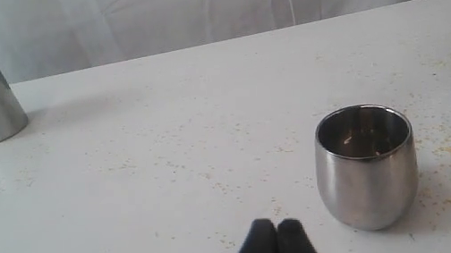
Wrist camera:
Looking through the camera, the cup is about 28.3 cm away.
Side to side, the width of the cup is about 6.9 cm.
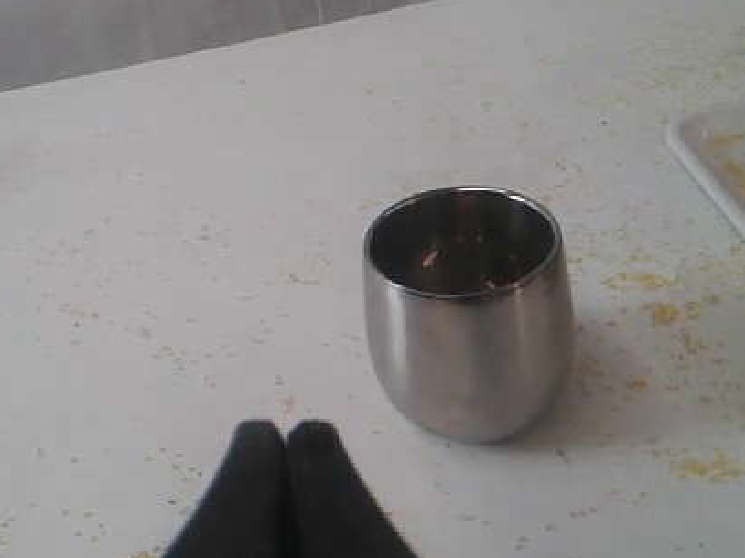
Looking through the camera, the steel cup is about 28.2 cm away.
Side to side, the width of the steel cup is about 6.9 cm.
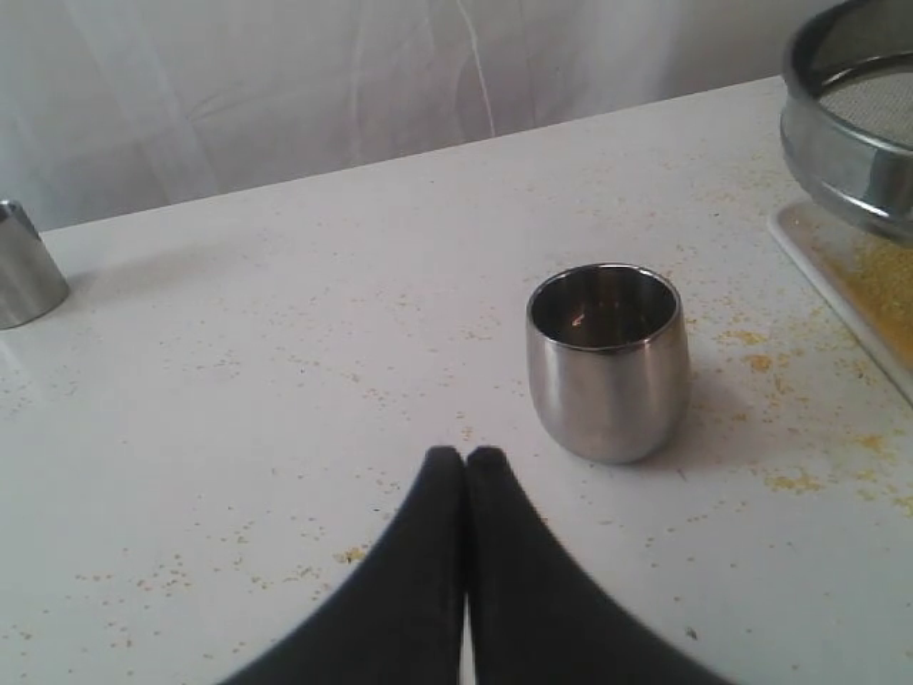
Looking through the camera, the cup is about 28.1 cm away.
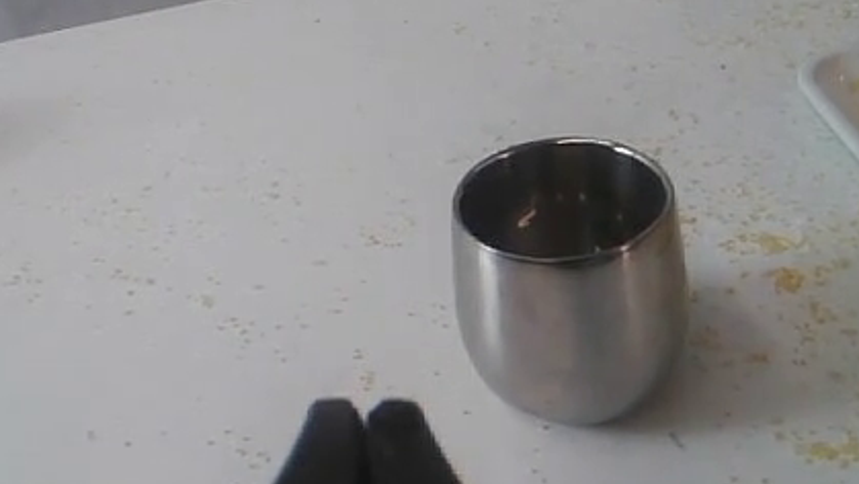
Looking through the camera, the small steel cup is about 28.3 cm away.
